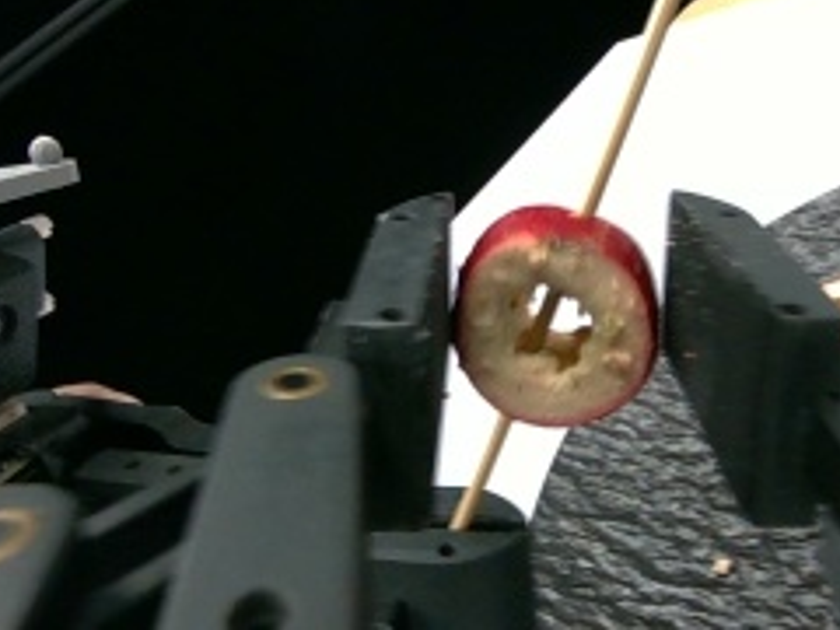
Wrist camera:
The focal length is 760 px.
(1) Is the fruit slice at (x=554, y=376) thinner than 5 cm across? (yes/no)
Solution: Yes.
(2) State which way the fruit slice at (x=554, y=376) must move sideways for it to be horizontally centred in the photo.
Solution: Left.
